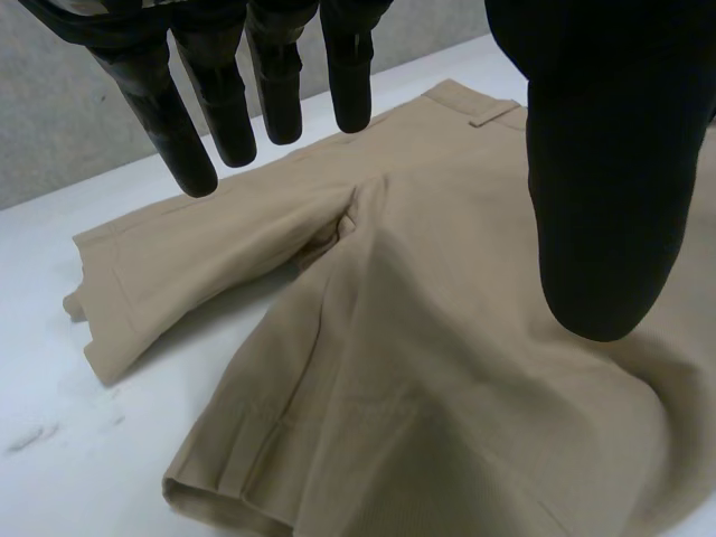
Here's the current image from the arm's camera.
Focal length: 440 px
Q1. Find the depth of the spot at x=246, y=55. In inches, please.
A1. 28.3 in

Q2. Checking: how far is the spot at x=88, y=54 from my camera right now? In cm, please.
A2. 62.8 cm

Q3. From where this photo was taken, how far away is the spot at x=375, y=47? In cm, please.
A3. 81.8 cm

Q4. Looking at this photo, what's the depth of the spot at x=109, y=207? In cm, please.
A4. 57.1 cm

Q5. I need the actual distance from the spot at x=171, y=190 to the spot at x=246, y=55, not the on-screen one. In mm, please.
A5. 287 mm

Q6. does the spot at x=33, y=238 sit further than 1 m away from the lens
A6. nope

